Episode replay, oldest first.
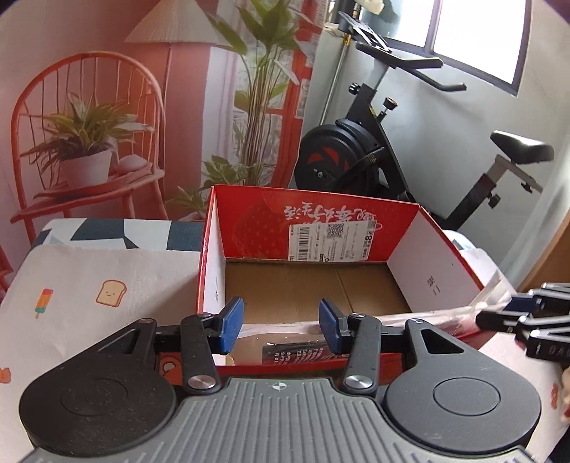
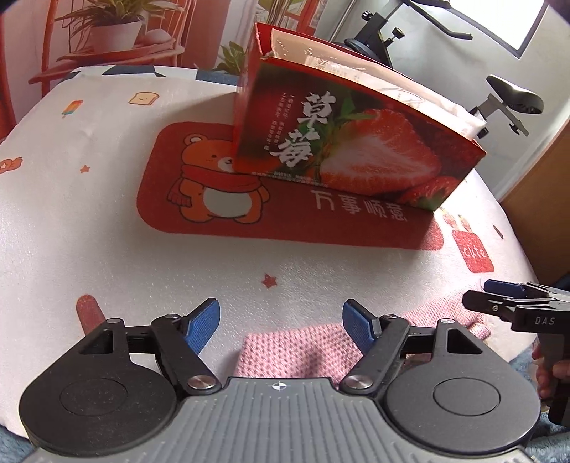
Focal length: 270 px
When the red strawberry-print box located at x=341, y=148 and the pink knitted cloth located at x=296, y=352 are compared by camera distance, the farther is the red strawberry-print box.
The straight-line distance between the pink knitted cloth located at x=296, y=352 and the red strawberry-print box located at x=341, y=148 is 19.8 cm.
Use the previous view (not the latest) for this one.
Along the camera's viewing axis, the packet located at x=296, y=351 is 14.8 cm out.
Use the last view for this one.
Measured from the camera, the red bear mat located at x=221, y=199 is 24.8 cm away.
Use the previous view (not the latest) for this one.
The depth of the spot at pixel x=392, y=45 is 106.0 cm.
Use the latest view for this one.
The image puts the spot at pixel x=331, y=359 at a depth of 18.2 cm.
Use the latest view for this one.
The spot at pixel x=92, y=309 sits 15.3 cm from the camera.
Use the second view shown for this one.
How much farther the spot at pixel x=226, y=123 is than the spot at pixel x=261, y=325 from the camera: 14.0 cm.
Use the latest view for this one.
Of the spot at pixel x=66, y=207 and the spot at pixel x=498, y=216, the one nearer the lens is the spot at pixel x=66, y=207.
